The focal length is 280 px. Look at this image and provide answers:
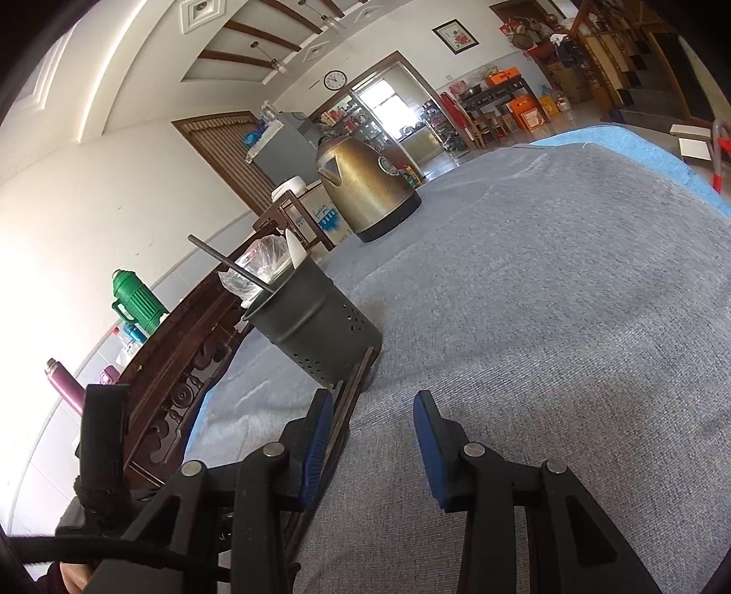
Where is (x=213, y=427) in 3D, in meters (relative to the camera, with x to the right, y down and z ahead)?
(-0.261, 0.175, 0.392)

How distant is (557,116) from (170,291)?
4545 millimetres

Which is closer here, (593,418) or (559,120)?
(593,418)

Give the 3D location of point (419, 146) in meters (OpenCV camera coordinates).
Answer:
(0.805, -2.879, 3.920)

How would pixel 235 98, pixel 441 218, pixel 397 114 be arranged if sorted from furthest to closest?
1. pixel 397 114
2. pixel 235 98
3. pixel 441 218

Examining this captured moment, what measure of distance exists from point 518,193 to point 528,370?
0.24 m

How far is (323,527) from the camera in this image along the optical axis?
137 millimetres

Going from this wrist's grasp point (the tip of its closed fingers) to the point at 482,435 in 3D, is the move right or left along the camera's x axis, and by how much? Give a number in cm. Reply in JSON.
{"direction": "right", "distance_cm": 5.5}

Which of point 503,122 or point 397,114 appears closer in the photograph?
point 503,122

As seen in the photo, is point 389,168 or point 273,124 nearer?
point 389,168

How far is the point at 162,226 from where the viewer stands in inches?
59.43

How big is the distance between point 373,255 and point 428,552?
0.42 metres

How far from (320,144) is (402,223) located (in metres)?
0.23

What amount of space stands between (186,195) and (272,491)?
97.46 inches

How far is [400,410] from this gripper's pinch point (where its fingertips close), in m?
0.05

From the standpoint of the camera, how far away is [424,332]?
0.719ft

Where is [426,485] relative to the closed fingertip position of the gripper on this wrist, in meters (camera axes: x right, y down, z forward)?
(0.028, 0.046, -0.006)

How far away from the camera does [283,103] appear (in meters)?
3.33

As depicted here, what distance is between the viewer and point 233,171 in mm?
2280

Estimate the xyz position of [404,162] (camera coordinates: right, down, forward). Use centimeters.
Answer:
(53.1, -245.8, 381.8)

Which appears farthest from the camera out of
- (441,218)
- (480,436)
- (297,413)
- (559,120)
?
(559,120)

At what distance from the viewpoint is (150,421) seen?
1.392 feet

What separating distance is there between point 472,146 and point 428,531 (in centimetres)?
447.5

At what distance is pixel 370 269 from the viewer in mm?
412

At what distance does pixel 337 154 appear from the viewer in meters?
0.45

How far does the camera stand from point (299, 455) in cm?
7.8

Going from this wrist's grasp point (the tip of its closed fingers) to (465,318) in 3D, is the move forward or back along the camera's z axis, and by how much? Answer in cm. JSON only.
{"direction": "forward", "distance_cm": 6.7}
